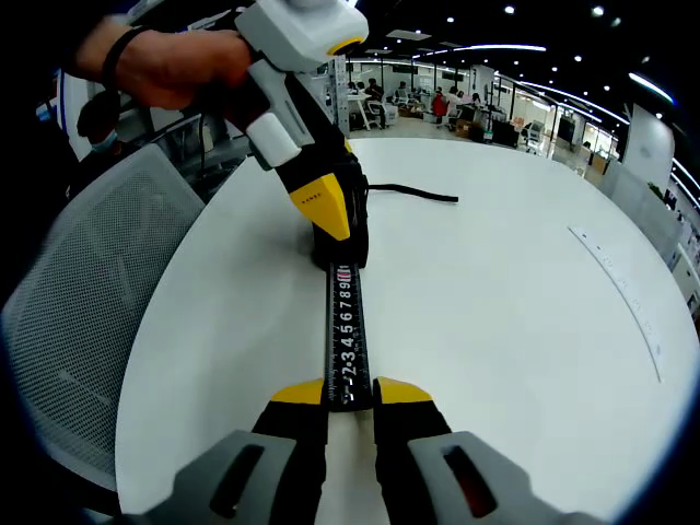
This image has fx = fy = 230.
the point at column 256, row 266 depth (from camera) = 0.21m
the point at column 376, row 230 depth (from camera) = 0.24m
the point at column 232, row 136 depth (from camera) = 1.09m
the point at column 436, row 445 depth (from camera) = 0.05m
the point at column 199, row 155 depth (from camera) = 0.97m
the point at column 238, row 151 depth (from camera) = 0.88m
